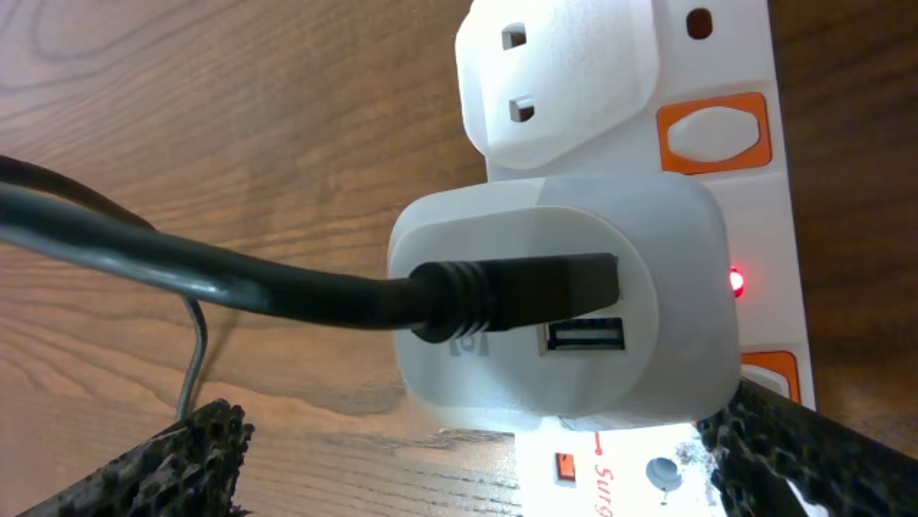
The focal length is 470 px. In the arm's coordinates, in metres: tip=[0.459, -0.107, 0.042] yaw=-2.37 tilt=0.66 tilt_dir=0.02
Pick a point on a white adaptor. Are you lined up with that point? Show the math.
White adaptor: at (628, 366)
Spot straight below the gripper: (453, 427)
Error right in the image: about 0.034 m
Error up in the image: about 0.017 m
Image right, in the arm's axes = (cos(yaw), sin(yaw)) = (cos(-2.37), sin(-2.37)) = (-0.717, -0.697)
Image up, in the arm's axes = (-sin(yaw), cos(yaw)) = (0.697, -0.717)
Move = error right * image right + error up * image up = 0.034 * (-0.717, -0.697) + 0.017 * (0.697, -0.717) = (-0.013, -0.036) m
Goal = tip + move = (0.459, -0.107) + (-0.013, -0.036) = (0.446, -0.143) m
Distance to move = sqrt((-0.013)^2 + (-0.036)^2) = 0.038 m
Lined up (within 0.02 m)? 0.038 >= 0.02, so no
